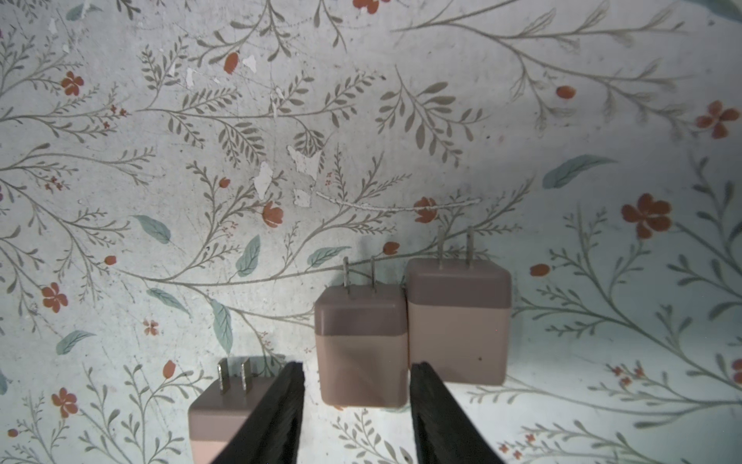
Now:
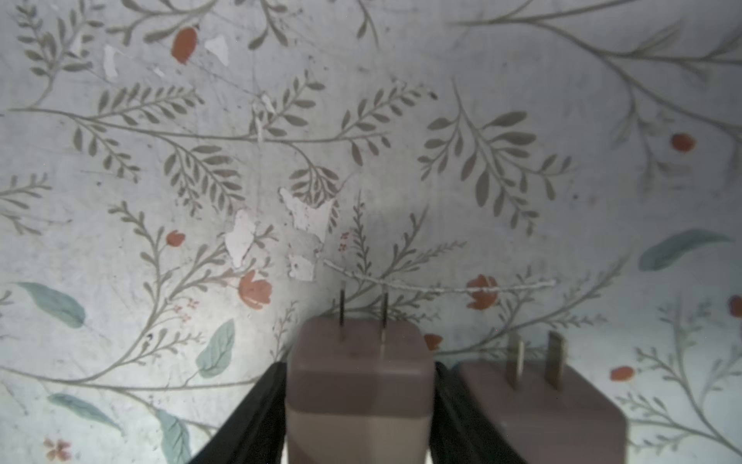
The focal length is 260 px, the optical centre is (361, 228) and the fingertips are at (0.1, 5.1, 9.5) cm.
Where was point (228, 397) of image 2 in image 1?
[255, 290]
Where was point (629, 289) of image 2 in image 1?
[537, 203]
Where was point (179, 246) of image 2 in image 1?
[226, 187]
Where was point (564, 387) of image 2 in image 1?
[474, 263]
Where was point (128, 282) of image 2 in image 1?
[196, 212]
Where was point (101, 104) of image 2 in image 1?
[184, 102]
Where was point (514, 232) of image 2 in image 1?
[445, 165]
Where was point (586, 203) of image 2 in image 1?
[496, 141]
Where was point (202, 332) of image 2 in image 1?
[239, 245]
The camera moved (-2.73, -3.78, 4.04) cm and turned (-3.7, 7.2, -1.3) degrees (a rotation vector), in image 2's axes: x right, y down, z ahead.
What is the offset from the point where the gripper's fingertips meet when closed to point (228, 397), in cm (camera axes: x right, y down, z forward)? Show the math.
Match in image 1: (255, 290)
Lens distortion: small
With the camera's turn undone = (255, 290) rotated by (3.7, -7.2, 1.3) degrees = (215, 273)
Disparity in y = 273 − 397 = -124 px
Pixels from centre = 273 − 228 = 45 px
Depth = (focal length × move down − pixels from centre × move ahead) ÷ disparity = (260 × (-3.78) − 45 × 4.04) ÷ (-124) = (-982.8 − 181.8) ÷ (-124) = -1164.6 ÷ (-124) = 9.4 cm
Right of the camera ≈ -4.8 cm
Down from the camera ≈ 5.7 cm
Offset = (right, down, depth) − fingertips = (-4.8, 5.7, 9.4) − (0.1, 5.1, 9.5) = (-4.9, 0.6, -0.1) cm
Between the fingers? maybe
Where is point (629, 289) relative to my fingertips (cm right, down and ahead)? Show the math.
Match in image 1: (537, 203)
Lens distortion: small
With the camera's turn undone = (537, 203) rotated by (3.7, -7.2, 1.3) degrees = (495, 192)
Disparity in x = 495 − 629 = -134 px
Pixels from centre = 495 − 361 = 134 px
Depth = (focal length × move right − pixels from centre × move ahead) ÷ disparity = (260 × (-2.73) − 134 × 4.04) ÷ (-134) = (-709.8 − 541.36) ÷ (-134) = -1251.16 ÷ (-134) = 9.3 cm
Right of the camera = (x − centre x) × depth ÷ focal length = (629 − 361) × 9.3 ÷ 260 = 9.6 cm
Down from the camera = (y − centre y) × depth ÷ focal length = (289 − 228) × 9.3 ÷ 260 = 2.2 cm
Offset = (right, down, depth) − fingertips = (9.6, 2.2, 9.3) − (0.1, 5.1, 9.5) = (9.5, -2.9, -0.2) cm
Between the fingers? no
